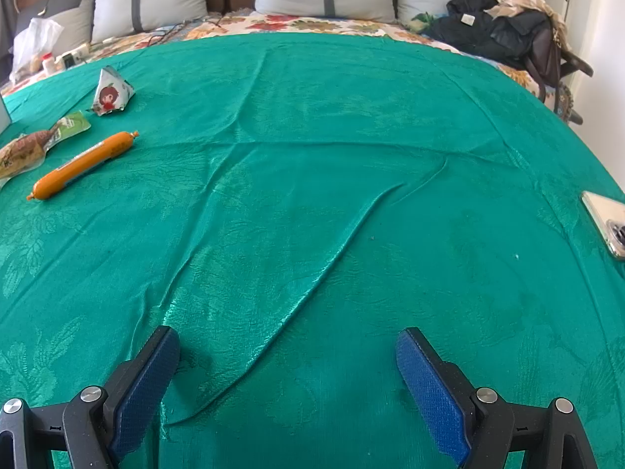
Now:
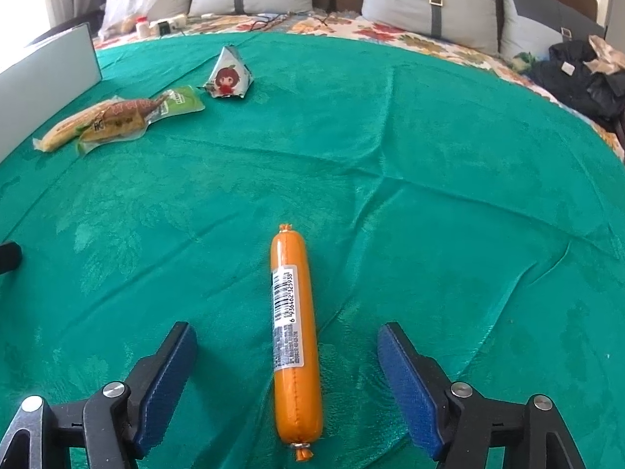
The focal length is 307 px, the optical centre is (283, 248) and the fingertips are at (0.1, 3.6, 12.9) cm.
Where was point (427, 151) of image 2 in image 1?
[287, 112]
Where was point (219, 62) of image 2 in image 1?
[100, 83]
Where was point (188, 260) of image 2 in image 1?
[76, 248]
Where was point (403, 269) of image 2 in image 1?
[250, 213]
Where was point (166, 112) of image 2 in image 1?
[59, 137]
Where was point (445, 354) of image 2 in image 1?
[296, 276]
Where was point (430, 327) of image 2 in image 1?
[280, 256]
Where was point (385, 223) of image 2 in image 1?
[234, 180]
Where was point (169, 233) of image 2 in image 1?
[62, 232]
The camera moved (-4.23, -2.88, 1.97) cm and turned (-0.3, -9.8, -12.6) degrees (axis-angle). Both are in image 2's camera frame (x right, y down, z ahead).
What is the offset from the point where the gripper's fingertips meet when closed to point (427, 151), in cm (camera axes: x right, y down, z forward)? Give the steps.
Same point in image 1: (287, 112)
Lens distortion: too large to triangulate
Depth by eye ≈ 19.8 cm
Right of the camera ≈ 10.5 cm
Down from the camera ≈ -7.1 cm
From the fingertips = (right, down, depth) - fingertips = (10.5, -7.1, 19.8) - (0.1, 3.6, 12.9) = (10.4, -10.7, 6.9) cm
If I closed now, would that point be between the fingertips? no
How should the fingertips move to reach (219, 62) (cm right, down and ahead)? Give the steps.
Same point in image 1: (100, 83)
Lens distortion: too large to triangulate
Depth by eye ≈ 23.6 cm
Right of the camera ≈ -5.7 cm
Down from the camera ≈ -16.8 cm
From the fingertips = (right, down, depth) - fingertips = (-5.7, -16.8, 23.6) - (0.1, 3.6, 12.9) = (-5.8, -20.4, 10.7) cm
If I closed now, would that point be between the fingertips? no
